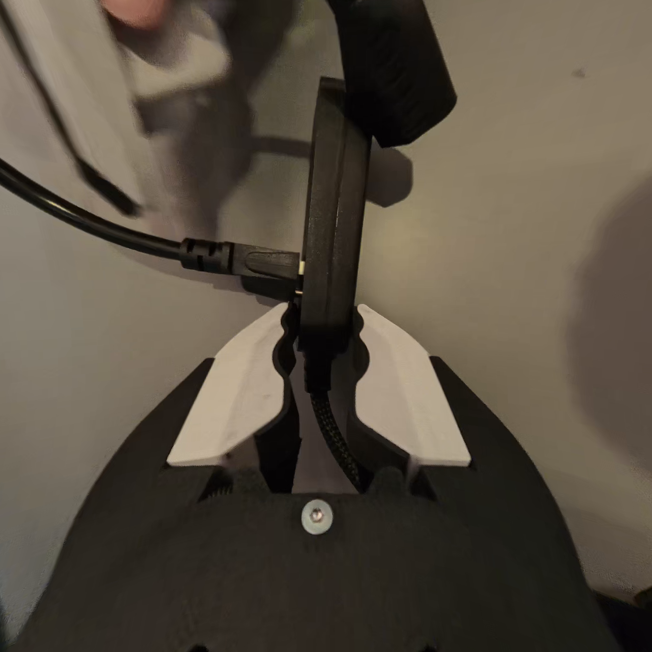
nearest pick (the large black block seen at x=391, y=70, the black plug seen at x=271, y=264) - the large black block
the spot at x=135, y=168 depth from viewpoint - 0.094 m
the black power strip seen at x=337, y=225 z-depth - 0.119 m
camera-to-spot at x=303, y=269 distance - 0.129 m
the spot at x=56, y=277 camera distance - 0.178 m
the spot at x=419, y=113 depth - 0.105 m
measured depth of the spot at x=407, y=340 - 0.101 m
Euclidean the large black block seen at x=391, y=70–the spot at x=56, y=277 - 0.222 m
